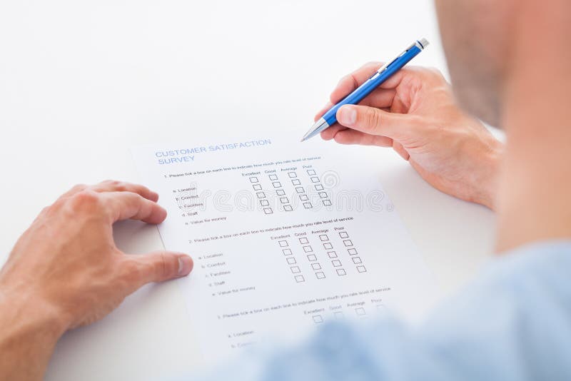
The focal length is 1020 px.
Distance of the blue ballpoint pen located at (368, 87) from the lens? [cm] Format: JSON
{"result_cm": 88.8}

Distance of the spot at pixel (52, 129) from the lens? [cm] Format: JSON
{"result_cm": 88.3}

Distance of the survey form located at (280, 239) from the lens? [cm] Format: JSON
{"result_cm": 80.2}

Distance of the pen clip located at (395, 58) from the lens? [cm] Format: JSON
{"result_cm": 89.7}

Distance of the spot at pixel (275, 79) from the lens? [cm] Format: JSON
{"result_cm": 97.2}

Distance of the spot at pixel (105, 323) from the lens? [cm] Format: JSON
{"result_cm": 74.5}

